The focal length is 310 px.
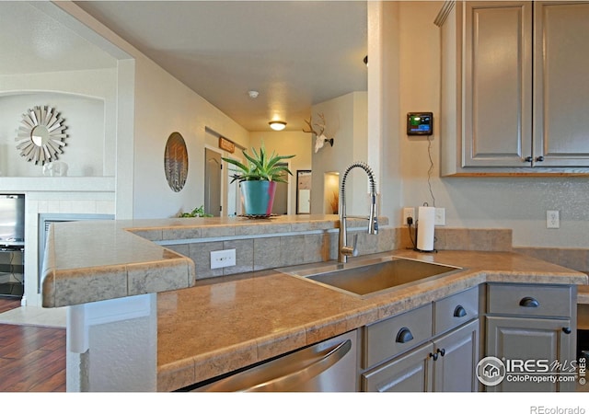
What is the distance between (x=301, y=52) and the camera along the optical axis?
132 inches

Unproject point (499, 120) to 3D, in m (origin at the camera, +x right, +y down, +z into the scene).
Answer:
(1.18, -0.50, 1.80)

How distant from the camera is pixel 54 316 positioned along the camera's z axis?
3484 millimetres

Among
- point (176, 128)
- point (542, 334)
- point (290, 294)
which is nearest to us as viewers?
point (290, 294)

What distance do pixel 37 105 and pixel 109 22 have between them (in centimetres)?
221

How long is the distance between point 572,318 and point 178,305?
1.71 meters

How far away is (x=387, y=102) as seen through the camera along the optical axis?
2.04 metres

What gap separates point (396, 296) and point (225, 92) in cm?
436

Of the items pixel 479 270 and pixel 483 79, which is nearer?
pixel 479 270

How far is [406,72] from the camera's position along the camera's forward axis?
2.18m

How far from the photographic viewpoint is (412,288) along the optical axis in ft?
3.72

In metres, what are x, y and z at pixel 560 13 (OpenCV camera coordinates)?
(1.49, -1.08, 1.75)

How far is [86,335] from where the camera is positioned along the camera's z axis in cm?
45

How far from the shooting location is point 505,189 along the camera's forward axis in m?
2.09

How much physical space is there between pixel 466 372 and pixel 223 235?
1207mm

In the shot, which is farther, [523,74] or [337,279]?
[523,74]

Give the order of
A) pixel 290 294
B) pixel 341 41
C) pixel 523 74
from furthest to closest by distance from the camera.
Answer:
pixel 341 41, pixel 523 74, pixel 290 294

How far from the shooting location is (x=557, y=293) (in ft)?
4.69

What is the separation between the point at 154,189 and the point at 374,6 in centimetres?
292

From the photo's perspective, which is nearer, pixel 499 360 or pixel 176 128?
pixel 499 360

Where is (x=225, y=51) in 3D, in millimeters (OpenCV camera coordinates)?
(-739, -1659, 3320)

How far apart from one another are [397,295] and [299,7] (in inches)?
95.9

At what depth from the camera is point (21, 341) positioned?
277 cm
